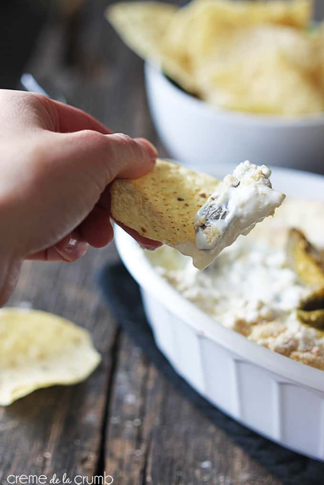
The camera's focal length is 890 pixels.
Would you say the chip held in hand located at (195, 206) lies more than 20 cm from where the camera is?
=> Yes
Which object, pixel (303, 254) or pixel (55, 186), has more distance to the camera?
=> Pixel (303, 254)
What's the camera's distance to pixel (194, 294)?
=> 48.4 cm
